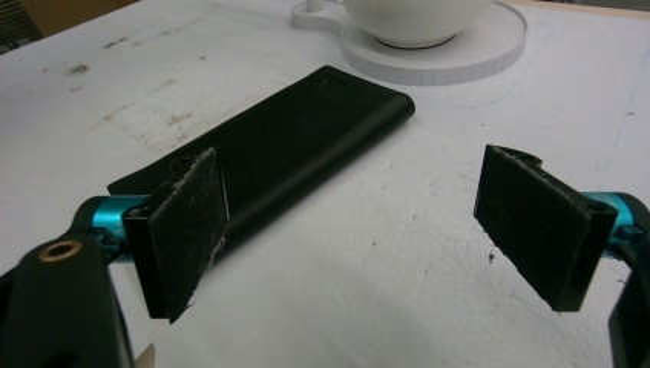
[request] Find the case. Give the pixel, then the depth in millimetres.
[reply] (284,144), 215 mm
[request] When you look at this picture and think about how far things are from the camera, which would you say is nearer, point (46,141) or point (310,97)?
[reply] Point (310,97)
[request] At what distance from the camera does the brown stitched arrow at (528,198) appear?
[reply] Brown stitched arrow not found
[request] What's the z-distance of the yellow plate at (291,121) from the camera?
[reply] Not in the image
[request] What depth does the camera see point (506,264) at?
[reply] Around 156 mm
